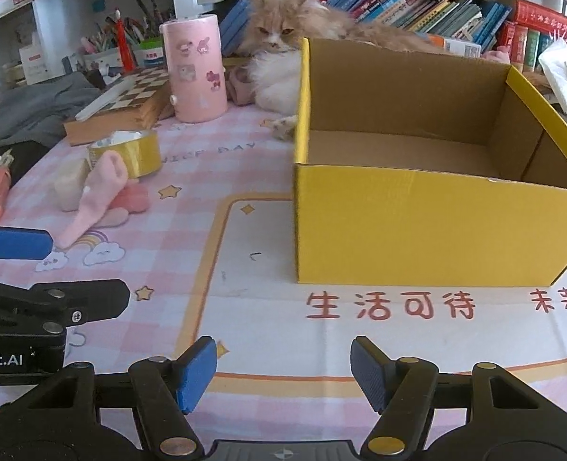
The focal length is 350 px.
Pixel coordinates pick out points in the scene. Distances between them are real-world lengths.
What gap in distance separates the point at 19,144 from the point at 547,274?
0.77m

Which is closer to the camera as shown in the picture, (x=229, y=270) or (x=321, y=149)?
(x=229, y=270)

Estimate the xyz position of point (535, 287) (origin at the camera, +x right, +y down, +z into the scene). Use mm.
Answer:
(228, 47, 258)

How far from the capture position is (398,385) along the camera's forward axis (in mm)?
84

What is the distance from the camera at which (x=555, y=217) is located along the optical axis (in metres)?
0.19

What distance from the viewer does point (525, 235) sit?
210mm

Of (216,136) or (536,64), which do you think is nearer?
(216,136)

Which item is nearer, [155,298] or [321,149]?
[155,298]

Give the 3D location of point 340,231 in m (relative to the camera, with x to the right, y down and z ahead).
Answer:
(0.036, 0.000, 0.223)

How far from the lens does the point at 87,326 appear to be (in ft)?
0.80

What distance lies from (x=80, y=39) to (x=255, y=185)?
82.5cm

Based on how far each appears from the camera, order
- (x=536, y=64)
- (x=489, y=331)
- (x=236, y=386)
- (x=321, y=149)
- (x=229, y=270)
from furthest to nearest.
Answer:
(x=536, y=64) > (x=321, y=149) > (x=229, y=270) > (x=489, y=331) > (x=236, y=386)

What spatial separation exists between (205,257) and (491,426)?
0.878 feet

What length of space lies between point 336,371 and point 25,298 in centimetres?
18.5

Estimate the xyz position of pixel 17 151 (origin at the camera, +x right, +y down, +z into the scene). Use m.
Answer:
(-0.460, -0.149, 0.480)

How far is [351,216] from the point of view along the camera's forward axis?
21.1 cm

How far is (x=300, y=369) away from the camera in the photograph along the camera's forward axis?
0.22 meters

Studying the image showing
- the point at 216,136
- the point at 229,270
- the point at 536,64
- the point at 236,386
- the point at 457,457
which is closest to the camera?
the point at 457,457

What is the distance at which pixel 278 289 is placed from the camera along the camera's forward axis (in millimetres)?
271

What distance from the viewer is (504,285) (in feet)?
0.85

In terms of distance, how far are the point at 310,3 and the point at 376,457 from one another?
1.869 ft

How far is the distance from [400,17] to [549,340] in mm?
645

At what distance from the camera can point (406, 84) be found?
34.9 cm
